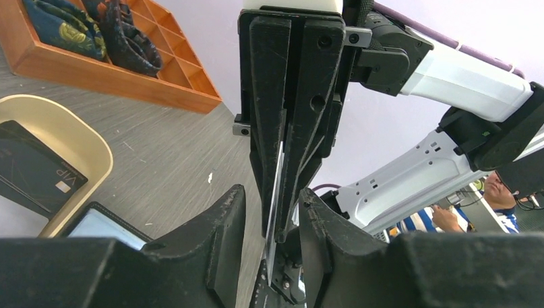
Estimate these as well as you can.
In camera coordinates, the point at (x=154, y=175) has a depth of 39.3 cm.
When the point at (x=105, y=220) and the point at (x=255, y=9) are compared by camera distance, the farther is the point at (x=105, y=220).
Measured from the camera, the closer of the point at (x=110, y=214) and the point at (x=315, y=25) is the point at (x=315, y=25).
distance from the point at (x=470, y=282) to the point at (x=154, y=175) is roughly 40.5 cm
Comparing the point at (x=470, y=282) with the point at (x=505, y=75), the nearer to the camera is the point at (x=470, y=282).
